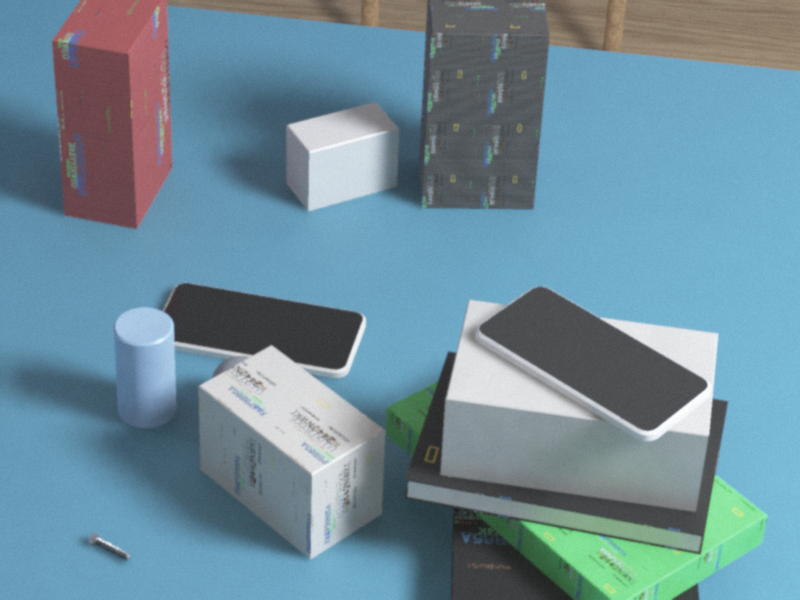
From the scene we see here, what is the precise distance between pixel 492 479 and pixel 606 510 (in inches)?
3.04

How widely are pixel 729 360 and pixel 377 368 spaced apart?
0.876ft

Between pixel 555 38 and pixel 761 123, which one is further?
pixel 555 38

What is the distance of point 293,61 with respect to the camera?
1982 millimetres

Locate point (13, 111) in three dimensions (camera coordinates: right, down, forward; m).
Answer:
(-0.330, -0.161, 1.906)

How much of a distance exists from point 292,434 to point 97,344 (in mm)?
249

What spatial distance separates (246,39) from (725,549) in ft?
2.489

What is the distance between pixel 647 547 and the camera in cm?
145.1

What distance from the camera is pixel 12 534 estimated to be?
151.7 centimetres

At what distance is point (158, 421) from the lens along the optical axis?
5.252 feet

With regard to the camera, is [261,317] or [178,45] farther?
[178,45]

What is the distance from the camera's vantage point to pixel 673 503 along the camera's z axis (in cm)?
145.1

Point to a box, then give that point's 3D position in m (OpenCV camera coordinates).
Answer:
(342, 156), at (-0.046, -0.115, 1.793)

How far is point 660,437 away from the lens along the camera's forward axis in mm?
1417

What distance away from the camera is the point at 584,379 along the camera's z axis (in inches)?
56.45

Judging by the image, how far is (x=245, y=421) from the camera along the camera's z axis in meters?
1.495

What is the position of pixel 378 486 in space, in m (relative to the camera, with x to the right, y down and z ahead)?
(-0.015, 0.127, 1.523)
